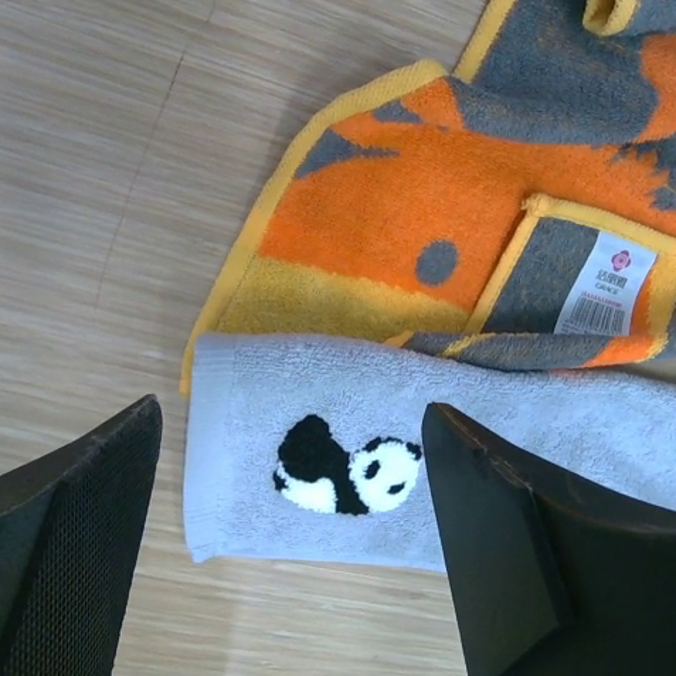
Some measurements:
Only counting the approach direction, the light grey towel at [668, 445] is forward of the fingertip plane by 2.2 inches.
With respect to the gripper tips, the lateral displacement of the small white label is 5.3 inches to the right.
The forward offset of the small white label from the gripper's fingertips along the approach axis is 3.5 inches.
Lining my fingers up with the light grey towel takes a sideways move of 7.4 inches to the right.
